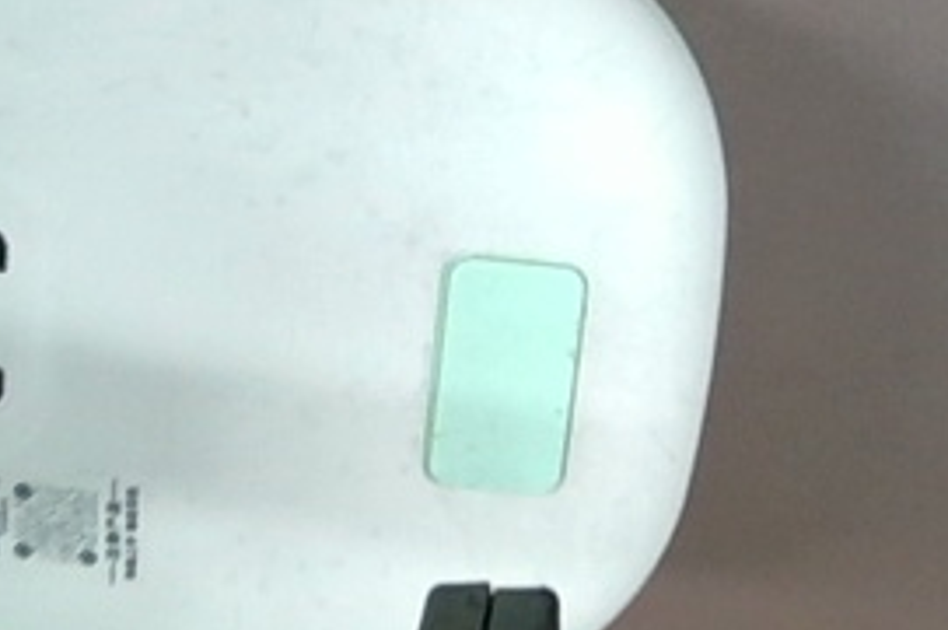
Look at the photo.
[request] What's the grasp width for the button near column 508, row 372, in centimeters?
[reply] 2.5 centimeters
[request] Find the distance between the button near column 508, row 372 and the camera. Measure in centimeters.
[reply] 24.3 centimeters
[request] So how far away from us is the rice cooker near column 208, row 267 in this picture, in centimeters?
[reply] 23.7 centimeters
